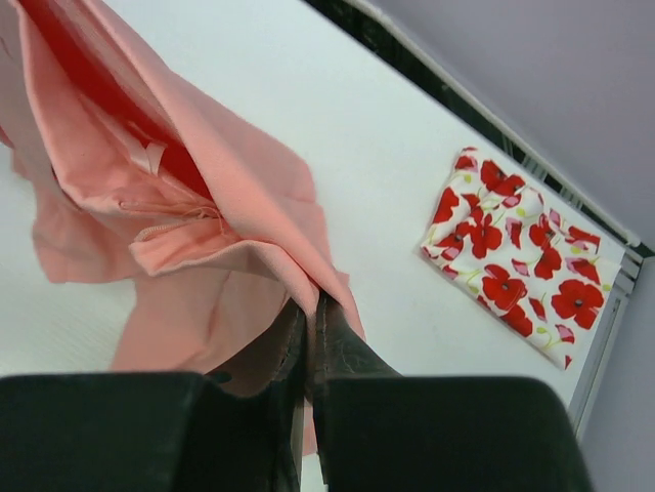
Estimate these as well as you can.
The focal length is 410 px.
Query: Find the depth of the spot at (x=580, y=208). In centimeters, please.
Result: 62
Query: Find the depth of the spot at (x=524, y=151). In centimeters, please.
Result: 62
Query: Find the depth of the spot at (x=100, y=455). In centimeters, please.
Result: 3
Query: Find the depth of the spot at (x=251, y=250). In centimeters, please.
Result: 14
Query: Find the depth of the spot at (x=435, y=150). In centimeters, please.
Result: 56
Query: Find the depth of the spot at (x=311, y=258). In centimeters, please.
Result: 13
